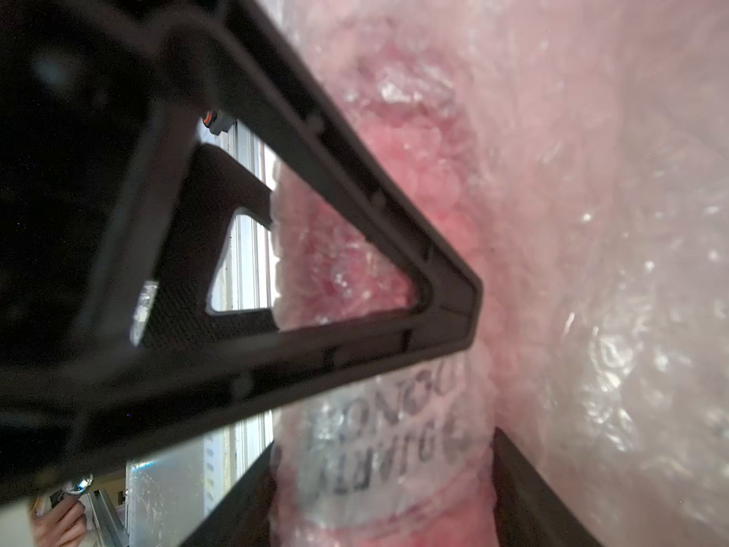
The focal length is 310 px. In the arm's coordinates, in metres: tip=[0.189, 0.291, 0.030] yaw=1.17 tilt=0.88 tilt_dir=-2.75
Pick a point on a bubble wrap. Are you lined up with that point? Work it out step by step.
Bubble wrap: pixel (652, 124)
Spot straight below the gripper: (442, 424)
Offset right in the image ≈ 0.066 m
Offset up in the image ≈ 0.083 m
Image right, in the arm's axes = (cos(yaw), sin(yaw)) = (cos(1.17), sin(1.17)) = (0.390, 0.921)
Image up, in the arm's axes = (-sin(yaw), cos(yaw)) = (-0.921, 0.390)
Move = offset right × image right + offset up × image up = 0.066 × (0.390, 0.921) + 0.083 × (-0.921, 0.390) = (-0.051, 0.093) m
New position = tip + move = (0.189, 0.291) + (-0.051, 0.093) = (0.138, 0.384) m
Distance to move = √((-0.051)² + 0.093²) = 0.106 m
Lined up (within 0.02 m)? 0.106 ≥ 0.02, so no
